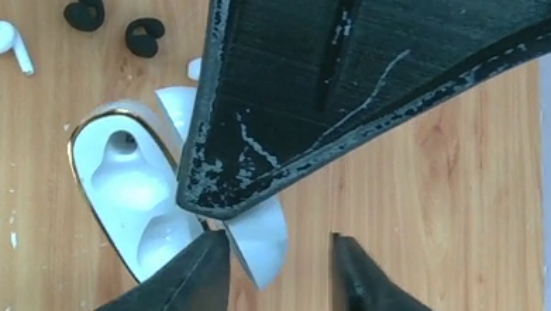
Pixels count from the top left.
From where the picture was taken, the spot at pixel (57, 200) is about 35.4 centimetres away.
The distance from the camera to the spot at pixel (62, 163) is 35.8 centimetres.
The distance from the camera to the spot at pixel (423, 224) is 50.9 centimetres.
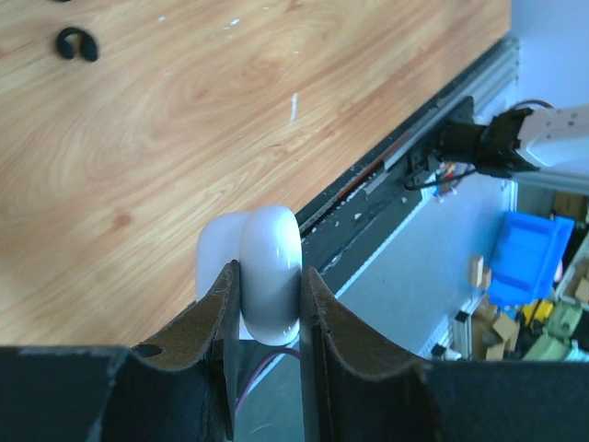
From where the picture was taken, the spot at pixel (461, 398) is about 3.4 centimetres away.
The distance from the camera to the spot at pixel (164, 159) is 33.5 centimetres.
The distance from the camera to the spot at pixel (46, 141) is 26.9 centimetres.
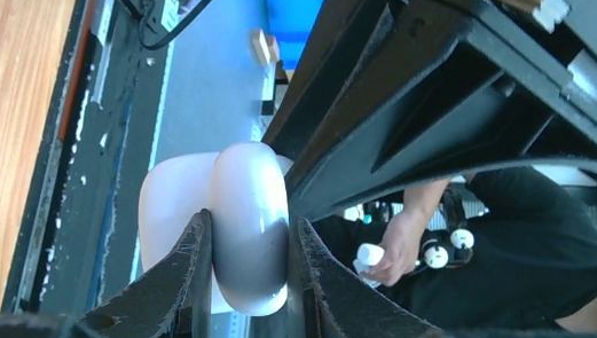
From where the picture was taken, the spot at pixel (520, 101) is about 16.7 centimetres away.
The distance from the camera to the spot at pixel (157, 220) is 15.6 centimetres.
The distance from the camera to the spot at pixel (375, 80) is 14.2 centimetres.
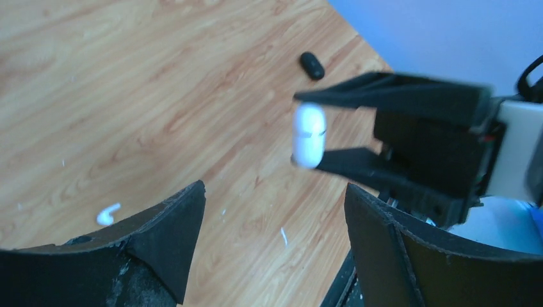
From where the picture was taken, the spot at pixel (83, 81) is about 39.6 centimetres away.
The distance from the camera to the spot at pixel (39, 208) is 32.7 centimetres.
The distance from the camera to the spot at pixel (96, 68) is 41.0 centimetres.
